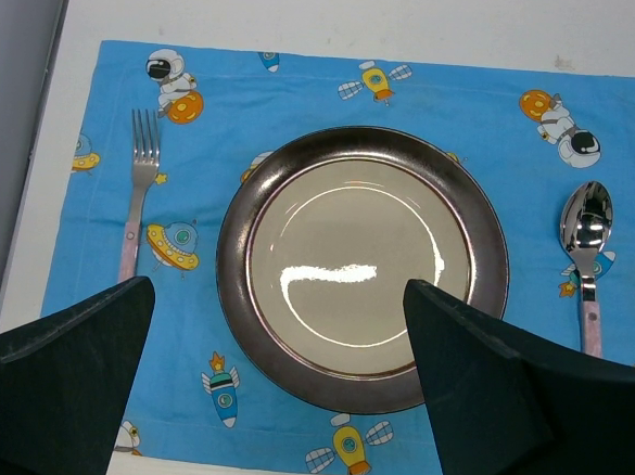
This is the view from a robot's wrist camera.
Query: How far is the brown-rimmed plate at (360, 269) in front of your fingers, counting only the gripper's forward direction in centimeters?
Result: Approx. 12 centimeters.
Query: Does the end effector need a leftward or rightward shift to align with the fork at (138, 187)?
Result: Left.
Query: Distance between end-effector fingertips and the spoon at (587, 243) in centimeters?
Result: Approx. 30 centimeters.
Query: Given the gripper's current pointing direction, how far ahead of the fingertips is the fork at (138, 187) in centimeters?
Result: Approx. 19 centimeters.
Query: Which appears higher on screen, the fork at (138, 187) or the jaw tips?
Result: The fork at (138, 187).
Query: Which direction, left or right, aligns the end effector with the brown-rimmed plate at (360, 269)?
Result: Right.
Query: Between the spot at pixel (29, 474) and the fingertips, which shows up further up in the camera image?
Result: The fingertips.
